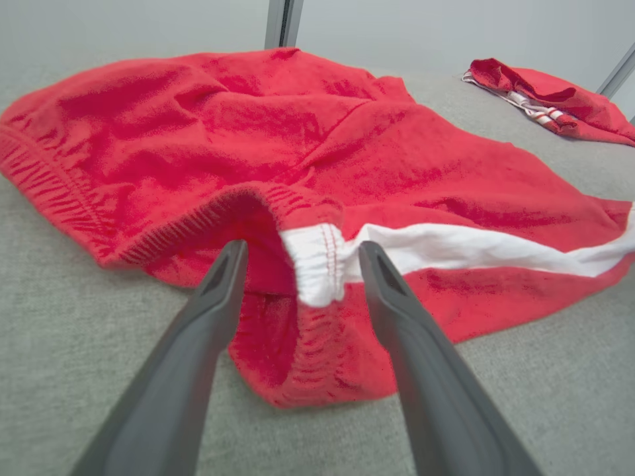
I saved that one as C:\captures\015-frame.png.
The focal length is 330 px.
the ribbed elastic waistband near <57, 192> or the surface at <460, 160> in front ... The ribbed elastic waistband near <57, 192>
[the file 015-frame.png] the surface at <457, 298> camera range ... 161 mm
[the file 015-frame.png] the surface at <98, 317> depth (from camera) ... 125 mm
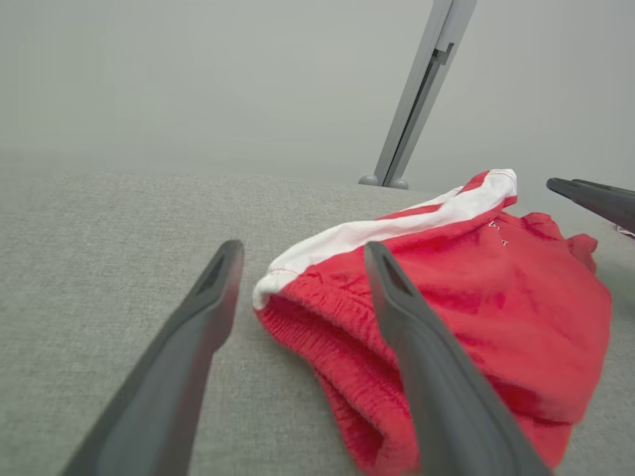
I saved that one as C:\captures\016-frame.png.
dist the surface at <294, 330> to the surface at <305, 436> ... 44 mm
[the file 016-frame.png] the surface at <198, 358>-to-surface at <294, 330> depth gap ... 87 mm
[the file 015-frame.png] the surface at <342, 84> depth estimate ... 224 mm
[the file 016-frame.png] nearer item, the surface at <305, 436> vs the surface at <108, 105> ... The surface at <305, 436>
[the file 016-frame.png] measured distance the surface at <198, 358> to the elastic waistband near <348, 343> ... 87 mm
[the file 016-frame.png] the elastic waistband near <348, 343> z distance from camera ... 143 mm
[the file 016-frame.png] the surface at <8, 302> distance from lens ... 160 mm
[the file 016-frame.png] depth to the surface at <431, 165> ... 685 mm
